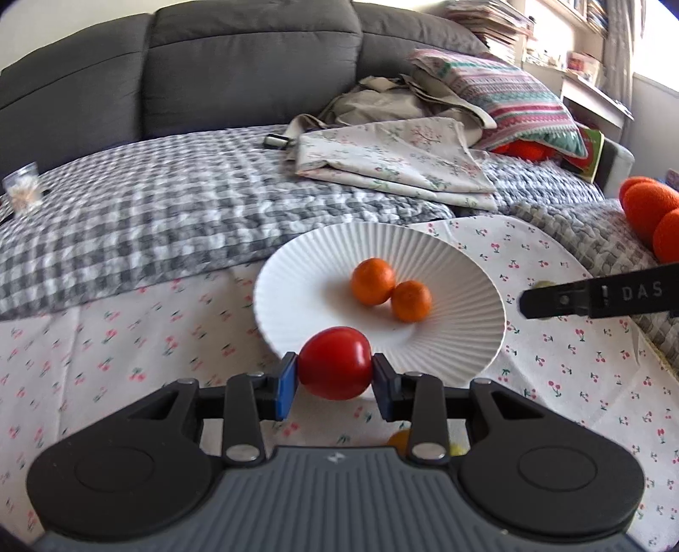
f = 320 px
<question>How far away does the cherry-print cloth at 127,340 sit from the point where this was shot?</question>
<answer>That's 25.1cm.</answer>
<question>How much distance separates the camera from the spot at pixel 540,350?</question>
<answer>It's about 25.9cm away.</answer>
<question>At what distance from the camera does the striped pillow at 509,98 appear?</question>
<answer>Its depth is about 50.9cm.</answer>
<question>Which lies at the greater depth: the spot at pixel 375,99 or the grey checked blanket at 149,204?</question>
<answer>The spot at pixel 375,99 lies farther out.</answer>
